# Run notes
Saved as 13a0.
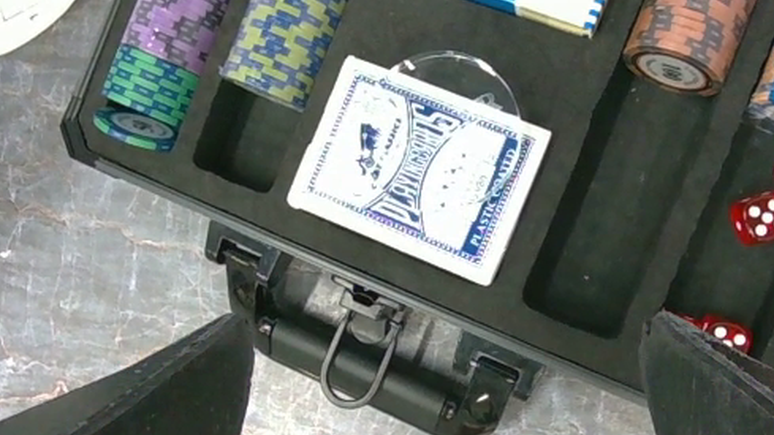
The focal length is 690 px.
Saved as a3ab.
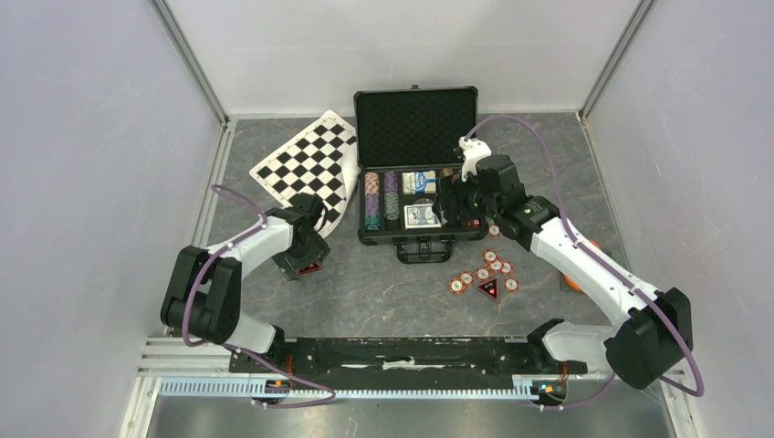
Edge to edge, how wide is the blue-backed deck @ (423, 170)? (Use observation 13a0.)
~9.0 centimetres
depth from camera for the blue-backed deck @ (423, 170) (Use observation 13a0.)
~26.9 centimetres
